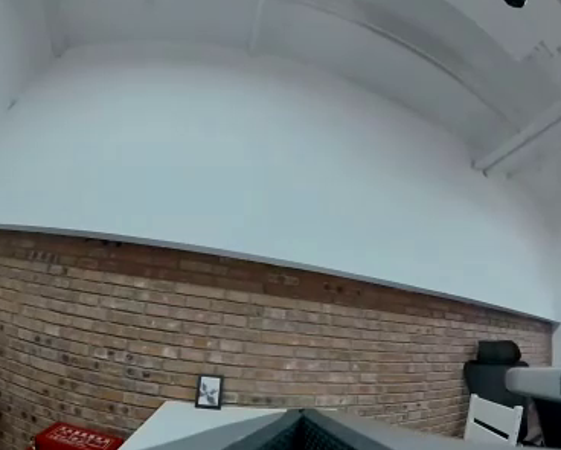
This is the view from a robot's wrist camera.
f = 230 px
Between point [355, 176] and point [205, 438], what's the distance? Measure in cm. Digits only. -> 141.1
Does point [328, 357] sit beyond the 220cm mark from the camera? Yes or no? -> no
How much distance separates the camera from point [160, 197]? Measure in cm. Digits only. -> 102.6
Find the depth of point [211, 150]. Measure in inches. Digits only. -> 47.3
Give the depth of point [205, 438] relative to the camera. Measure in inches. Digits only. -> 2.4
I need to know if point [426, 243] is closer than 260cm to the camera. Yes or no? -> yes
